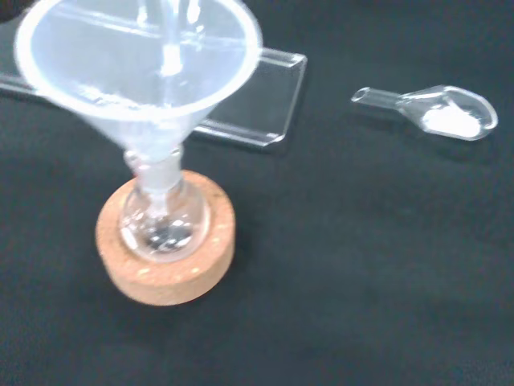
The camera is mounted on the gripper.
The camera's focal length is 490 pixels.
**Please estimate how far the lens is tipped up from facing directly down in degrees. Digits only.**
35

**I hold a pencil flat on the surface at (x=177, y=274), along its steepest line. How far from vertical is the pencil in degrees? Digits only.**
85

